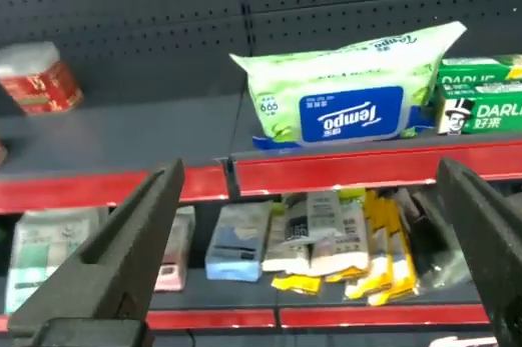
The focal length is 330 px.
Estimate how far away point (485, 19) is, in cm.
54.0
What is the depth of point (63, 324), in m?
0.063
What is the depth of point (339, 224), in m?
0.680
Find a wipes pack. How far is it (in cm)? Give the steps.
Location: (335, 95)
Edge pixels: (348, 46), (362, 140)
Apparent span = sqrt((362 - 348)^2 + (140 - 46)^2) = 95 px
True span ≈ 8.9 cm
Distance from the camera = focal length * true span / apparent span = 330 * 8.9 / 95 = 30.9 cm
